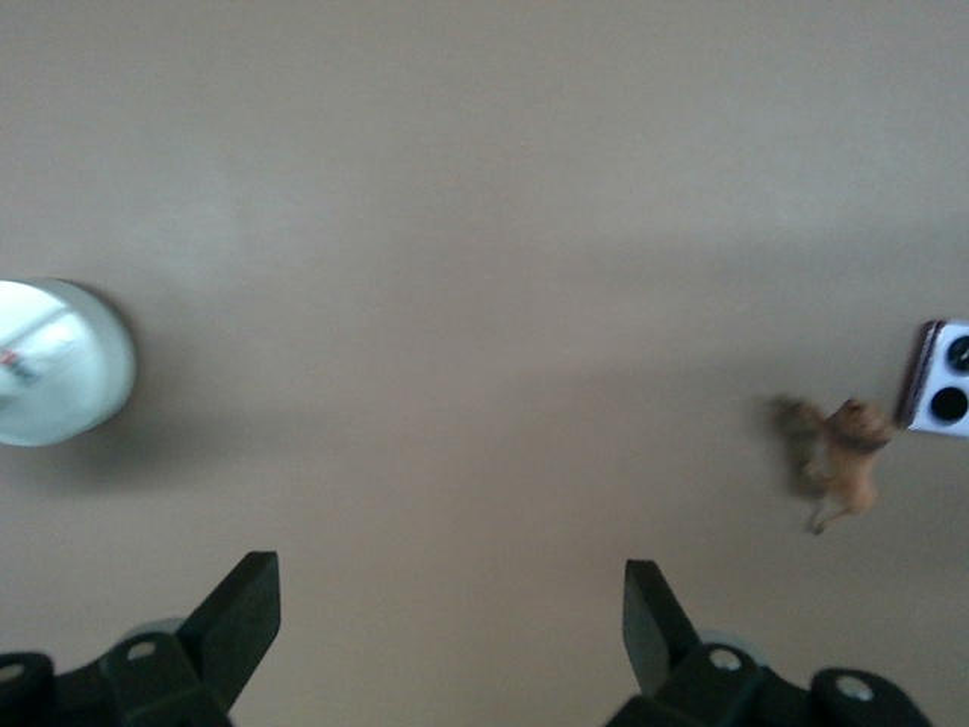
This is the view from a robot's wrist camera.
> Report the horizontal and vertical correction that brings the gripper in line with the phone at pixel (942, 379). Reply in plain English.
Aiming the tool tip at the phone at pixel (942, 379) without moving forward requires 13.7 inches right and 1.2 inches up.
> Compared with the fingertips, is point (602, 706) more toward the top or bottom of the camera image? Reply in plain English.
Point (602, 706) is nearer the bottom of the camera image than the fingertips.
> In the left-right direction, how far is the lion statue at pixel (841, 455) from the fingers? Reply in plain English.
Taken left-right from the claw, the lion statue at pixel (841, 455) is located 10.3 inches right.
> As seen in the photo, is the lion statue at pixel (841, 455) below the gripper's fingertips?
No.
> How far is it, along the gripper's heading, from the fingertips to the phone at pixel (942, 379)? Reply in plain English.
Along the tool axis, the phone at pixel (942, 379) sits beyond the tool tip by 10.8 inches.
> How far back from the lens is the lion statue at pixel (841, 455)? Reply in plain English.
From the lens, the lion statue at pixel (841, 455) is about 16.3 inches away.
